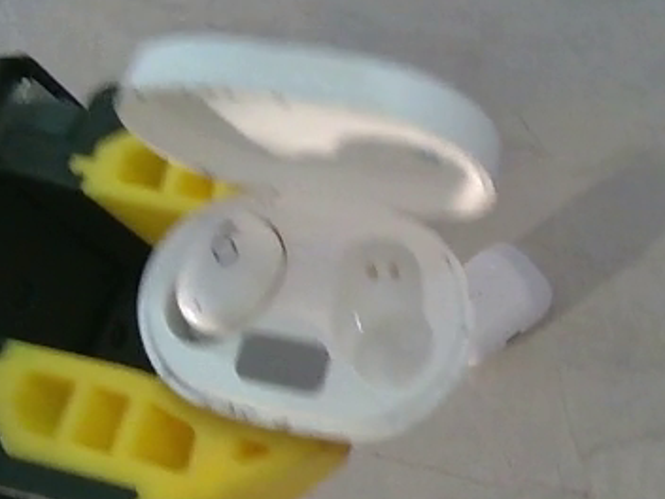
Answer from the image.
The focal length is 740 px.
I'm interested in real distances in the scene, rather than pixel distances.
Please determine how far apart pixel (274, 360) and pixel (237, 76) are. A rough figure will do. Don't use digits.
two inches
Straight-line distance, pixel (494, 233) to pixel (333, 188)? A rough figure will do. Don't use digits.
ten inches
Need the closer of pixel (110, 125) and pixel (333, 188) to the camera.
pixel (333, 188)
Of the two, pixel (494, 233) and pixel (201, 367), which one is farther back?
pixel (494, 233)
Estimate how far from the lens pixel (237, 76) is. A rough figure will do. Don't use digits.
four inches
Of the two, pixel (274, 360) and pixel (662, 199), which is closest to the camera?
pixel (274, 360)
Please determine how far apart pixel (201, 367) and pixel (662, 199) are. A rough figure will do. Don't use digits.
twelve inches
